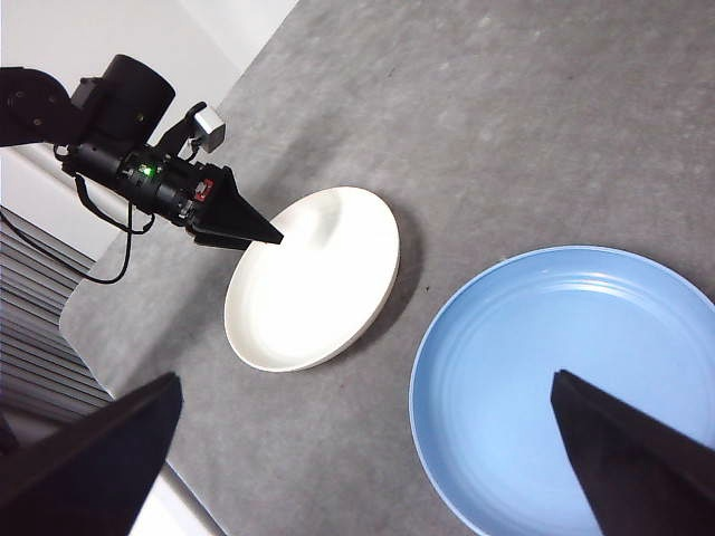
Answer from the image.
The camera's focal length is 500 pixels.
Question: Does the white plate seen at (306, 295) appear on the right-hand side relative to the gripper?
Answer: nope

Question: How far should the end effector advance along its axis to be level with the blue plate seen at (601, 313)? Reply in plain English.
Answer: For the fingertips to be even with the blue plate seen at (601, 313), the arm must advance 200mm.

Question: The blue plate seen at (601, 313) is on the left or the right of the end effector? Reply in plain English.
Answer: To center on the blue plate seen at (601, 313), the arm must translate right.

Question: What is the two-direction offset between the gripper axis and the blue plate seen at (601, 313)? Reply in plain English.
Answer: The in-plane displacement from the gripper axis to the blue plate seen at (601, 313) amounts to 157mm to the right and 80mm down.

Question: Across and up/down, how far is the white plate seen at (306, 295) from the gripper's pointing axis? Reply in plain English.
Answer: In the gripper's own frame, pointing the fingers straight at the white plate seen at (306, 295) calls for a shift of 58mm to the left and 130mm down.

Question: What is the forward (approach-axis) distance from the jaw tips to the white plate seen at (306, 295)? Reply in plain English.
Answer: The fingertips would come level with the white plate seen at (306, 295) after a forward move of 338mm.

